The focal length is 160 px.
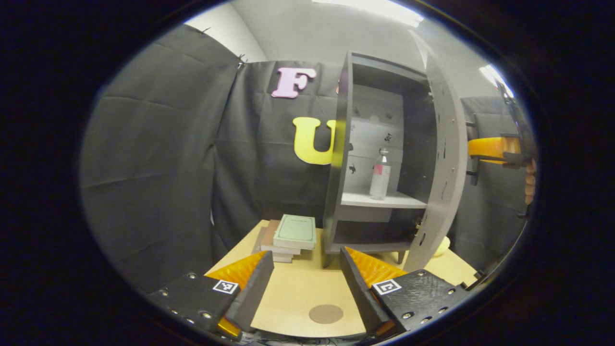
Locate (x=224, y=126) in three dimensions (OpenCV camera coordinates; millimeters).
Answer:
(-469, -316, 749)

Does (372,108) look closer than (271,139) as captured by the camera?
Yes

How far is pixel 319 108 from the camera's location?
739mm

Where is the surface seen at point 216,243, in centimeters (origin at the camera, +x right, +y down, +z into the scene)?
(-60.7, 52.3, 80.8)

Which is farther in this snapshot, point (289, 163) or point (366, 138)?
point (289, 163)

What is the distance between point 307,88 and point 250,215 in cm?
86.7

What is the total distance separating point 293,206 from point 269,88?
29.83 inches

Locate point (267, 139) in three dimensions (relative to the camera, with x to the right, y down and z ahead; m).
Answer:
(-0.203, -0.213, 0.757)

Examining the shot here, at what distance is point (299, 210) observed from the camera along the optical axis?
792mm

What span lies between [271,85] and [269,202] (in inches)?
29.41

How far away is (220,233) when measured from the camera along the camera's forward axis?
2.662 feet

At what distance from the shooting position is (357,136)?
0.56m

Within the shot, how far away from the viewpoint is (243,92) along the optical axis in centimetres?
73.1

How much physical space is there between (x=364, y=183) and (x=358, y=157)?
4.60 inches

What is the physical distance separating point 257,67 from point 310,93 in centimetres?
41.9

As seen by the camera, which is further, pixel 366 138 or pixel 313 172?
pixel 313 172

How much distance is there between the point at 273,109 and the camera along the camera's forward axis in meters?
0.74

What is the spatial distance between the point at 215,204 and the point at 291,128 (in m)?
0.67

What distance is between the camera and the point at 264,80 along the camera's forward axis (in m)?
0.71

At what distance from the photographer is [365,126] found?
0.55 meters

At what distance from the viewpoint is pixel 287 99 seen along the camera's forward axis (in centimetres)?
73.5
